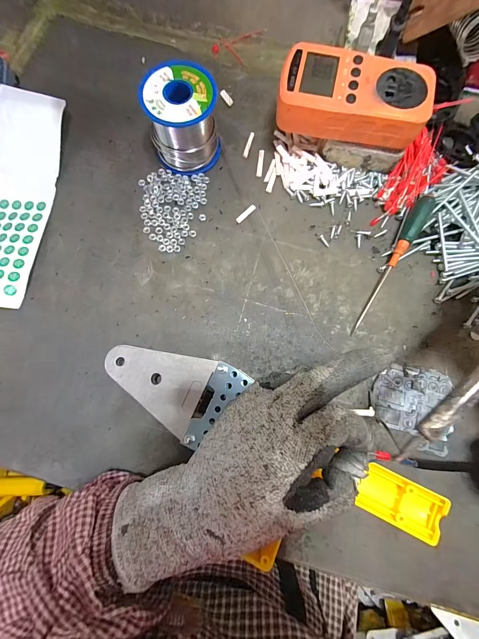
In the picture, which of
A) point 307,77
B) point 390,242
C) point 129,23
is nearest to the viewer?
point 307,77

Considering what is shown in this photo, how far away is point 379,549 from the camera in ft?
0.77

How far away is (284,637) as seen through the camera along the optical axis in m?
0.23

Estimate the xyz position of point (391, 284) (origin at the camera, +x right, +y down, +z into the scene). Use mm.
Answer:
(147, -34, 281)

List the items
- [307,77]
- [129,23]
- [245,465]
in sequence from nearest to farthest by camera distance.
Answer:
[245,465] → [307,77] → [129,23]

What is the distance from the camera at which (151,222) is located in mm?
288

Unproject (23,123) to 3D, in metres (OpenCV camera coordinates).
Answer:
(-0.213, -0.192, 0.286)

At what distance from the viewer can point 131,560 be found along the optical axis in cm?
16.9

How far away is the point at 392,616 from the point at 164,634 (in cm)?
93.6

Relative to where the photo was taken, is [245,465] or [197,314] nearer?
[245,465]

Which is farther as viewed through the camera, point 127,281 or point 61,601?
point 127,281

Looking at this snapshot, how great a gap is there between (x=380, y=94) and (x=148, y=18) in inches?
11.79

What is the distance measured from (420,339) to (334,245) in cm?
11.9

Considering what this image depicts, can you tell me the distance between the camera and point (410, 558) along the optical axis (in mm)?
234

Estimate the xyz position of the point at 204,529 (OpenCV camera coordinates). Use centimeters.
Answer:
(-2.0, 11.7, 16.2)

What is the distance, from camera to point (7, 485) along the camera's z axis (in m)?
0.59

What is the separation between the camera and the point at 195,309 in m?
0.27

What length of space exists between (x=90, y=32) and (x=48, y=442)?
1.463ft

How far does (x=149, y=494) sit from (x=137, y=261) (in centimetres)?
19.8

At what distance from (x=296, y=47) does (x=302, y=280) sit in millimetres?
200

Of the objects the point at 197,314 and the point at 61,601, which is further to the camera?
the point at 197,314

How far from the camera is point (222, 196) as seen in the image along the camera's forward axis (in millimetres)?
299

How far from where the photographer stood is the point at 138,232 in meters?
0.29
